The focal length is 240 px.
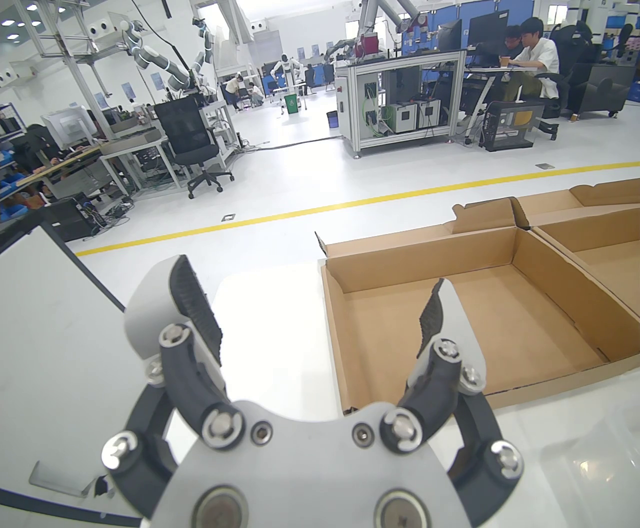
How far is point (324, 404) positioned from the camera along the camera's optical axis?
0.292 meters

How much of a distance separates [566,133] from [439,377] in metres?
4.190

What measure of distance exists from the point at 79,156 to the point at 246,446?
412.2 centimetres

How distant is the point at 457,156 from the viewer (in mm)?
2468

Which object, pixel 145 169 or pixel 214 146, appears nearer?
pixel 214 146

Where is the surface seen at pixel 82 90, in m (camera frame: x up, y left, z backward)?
(2.370, 3.067, -2.873)

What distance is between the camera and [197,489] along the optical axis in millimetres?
50

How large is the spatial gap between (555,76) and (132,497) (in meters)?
4.042

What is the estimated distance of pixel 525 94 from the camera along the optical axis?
2.315 m

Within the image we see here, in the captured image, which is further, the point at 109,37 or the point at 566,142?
the point at 109,37

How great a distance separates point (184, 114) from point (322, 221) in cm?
217.0

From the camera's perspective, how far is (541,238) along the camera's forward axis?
329 millimetres

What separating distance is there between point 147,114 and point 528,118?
4.605 metres

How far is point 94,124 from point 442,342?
481.8 centimetres

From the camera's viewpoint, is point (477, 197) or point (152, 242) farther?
point (152, 242)

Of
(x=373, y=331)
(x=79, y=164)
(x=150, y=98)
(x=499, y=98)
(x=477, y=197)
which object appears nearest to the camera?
(x=373, y=331)

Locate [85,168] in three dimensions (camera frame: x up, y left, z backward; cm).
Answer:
(129.0, 294.1, -291.0)

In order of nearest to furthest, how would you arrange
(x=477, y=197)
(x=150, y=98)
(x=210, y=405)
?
(x=210, y=405), (x=477, y=197), (x=150, y=98)

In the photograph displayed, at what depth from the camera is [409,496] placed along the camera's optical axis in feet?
0.162

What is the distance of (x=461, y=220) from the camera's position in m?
0.524

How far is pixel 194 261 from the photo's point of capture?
183.4cm

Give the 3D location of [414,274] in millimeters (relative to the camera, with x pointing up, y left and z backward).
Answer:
(-12, -169, -392)

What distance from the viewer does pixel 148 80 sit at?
3.272 meters
